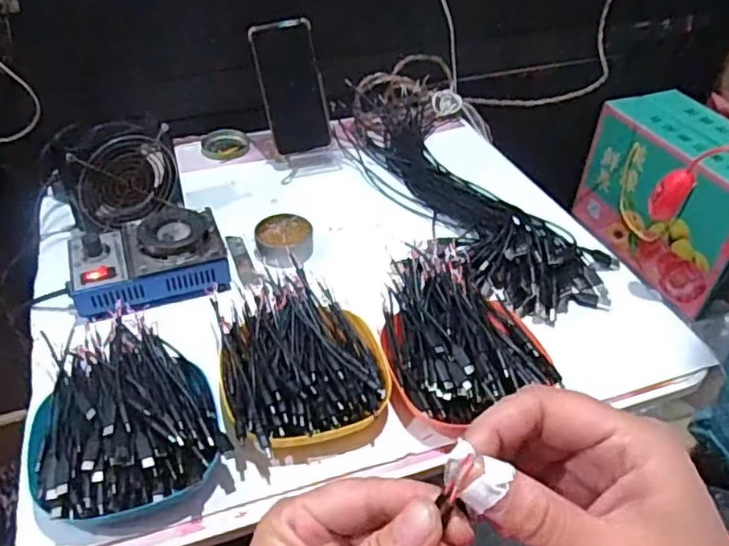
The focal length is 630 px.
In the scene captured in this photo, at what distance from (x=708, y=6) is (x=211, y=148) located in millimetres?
820

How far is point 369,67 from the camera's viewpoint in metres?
0.907

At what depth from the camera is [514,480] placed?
0.223 m

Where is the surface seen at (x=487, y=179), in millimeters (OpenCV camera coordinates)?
(158, -121, 815)

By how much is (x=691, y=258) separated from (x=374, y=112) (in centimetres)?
54.8

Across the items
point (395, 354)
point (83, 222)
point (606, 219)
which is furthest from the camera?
point (606, 219)

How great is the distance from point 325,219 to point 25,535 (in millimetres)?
437

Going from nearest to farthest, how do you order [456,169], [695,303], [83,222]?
[83,222], [456,169], [695,303]

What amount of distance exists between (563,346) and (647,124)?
23.47 inches

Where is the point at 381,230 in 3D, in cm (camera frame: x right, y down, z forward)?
(1.9, -4.9, 73.1)

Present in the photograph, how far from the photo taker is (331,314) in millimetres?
561

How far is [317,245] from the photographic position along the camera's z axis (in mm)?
709

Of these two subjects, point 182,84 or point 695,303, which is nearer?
point 182,84

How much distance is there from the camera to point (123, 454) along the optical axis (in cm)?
43.9

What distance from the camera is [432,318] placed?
0.541 meters

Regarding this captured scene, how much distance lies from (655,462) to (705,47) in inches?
41.84

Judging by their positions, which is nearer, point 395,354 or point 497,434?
point 497,434

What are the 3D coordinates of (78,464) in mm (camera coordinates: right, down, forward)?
(-201, 134, 437)

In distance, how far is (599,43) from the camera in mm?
973

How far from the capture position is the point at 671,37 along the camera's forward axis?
1048mm

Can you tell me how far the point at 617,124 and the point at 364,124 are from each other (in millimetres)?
457

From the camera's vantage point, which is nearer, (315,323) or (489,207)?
(315,323)

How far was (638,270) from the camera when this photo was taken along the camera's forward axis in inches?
43.44
